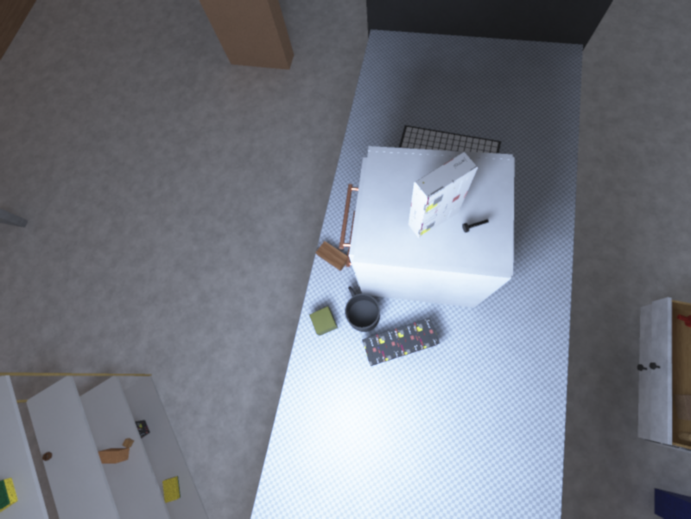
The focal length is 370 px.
Input: From where this photo was taken, how far away is the cube @ (323, 321) in millimetres? A rough figure will do.
Output: 996 mm
Input: Now determine: the box @ (440, 194) or the mug @ (362, 311), which is farther from the camera?
Output: the mug
Input: Depth check: which is nearer the camera, the point at (596, 191) or the point at (427, 399)?
Output: the point at (427, 399)
Input: Which of these is closer to the viewer: the point at (381, 341) or the point at (294, 300)?
Output: the point at (381, 341)
Input: Tell me the distance between the camera and the point at (395, 149). [millimetres] A rough figure will do.
Output: 828 mm
Input: what depth is the point at (372, 363) at
[millimetres] A rough figure will do.
Output: 943 mm
Input: What's the depth to the point at (317, 500) in millimetres? A rough figure will do.
Output: 923 mm
